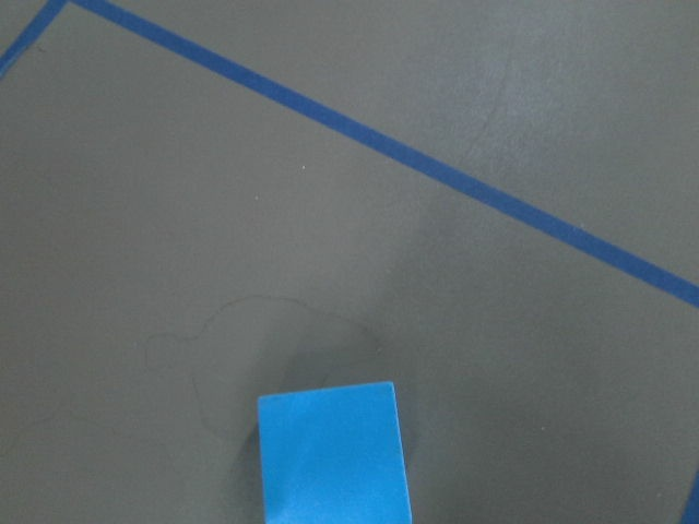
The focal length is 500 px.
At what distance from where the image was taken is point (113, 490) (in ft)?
0.715

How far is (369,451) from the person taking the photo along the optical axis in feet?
0.605

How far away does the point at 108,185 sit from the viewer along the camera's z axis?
250mm

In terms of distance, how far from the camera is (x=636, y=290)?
0.793 feet

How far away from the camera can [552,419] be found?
228 millimetres

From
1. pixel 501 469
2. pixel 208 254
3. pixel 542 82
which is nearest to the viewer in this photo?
pixel 501 469

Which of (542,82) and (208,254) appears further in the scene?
(542,82)

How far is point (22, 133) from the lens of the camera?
0.256 metres

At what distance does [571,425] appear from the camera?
0.227m

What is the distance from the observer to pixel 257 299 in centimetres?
23.8

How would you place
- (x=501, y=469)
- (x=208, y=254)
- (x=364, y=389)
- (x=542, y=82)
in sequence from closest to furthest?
(x=364, y=389) → (x=501, y=469) → (x=208, y=254) → (x=542, y=82)

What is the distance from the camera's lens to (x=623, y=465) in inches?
8.80

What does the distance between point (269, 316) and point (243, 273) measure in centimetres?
2.4

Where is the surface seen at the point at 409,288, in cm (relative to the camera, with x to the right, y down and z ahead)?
(2.8, 1.4, 24.1)

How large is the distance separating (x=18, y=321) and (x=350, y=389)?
0.162 metres

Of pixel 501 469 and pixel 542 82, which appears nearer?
pixel 501 469

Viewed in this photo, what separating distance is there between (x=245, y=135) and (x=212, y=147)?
0.058 feet

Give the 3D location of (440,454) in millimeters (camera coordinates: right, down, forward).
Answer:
(40, 86, 224)

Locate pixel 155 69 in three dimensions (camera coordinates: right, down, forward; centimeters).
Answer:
(-10.2, -10.1, 26.5)

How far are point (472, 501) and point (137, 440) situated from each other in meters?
0.150

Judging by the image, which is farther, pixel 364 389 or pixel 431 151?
pixel 431 151

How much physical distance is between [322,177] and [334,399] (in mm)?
113

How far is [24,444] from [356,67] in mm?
240
